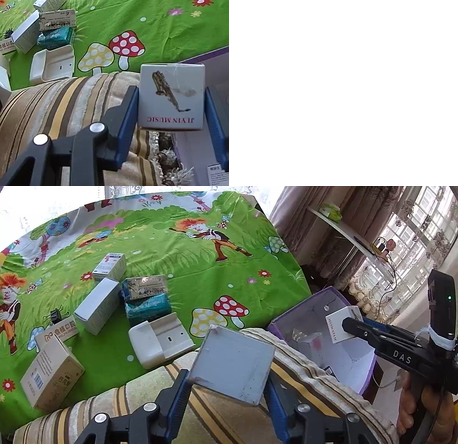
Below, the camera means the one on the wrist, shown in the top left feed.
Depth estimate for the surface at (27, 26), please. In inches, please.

It's roughly 14.4 in from the lens.

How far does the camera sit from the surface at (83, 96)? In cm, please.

21.5 cm.

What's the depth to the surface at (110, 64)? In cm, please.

Around 30.0 cm.

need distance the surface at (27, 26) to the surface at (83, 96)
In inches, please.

My estimate is 9.7 in.

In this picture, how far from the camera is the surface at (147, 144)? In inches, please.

It's about 7.2 in away.

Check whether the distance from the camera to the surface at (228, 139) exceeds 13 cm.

No.

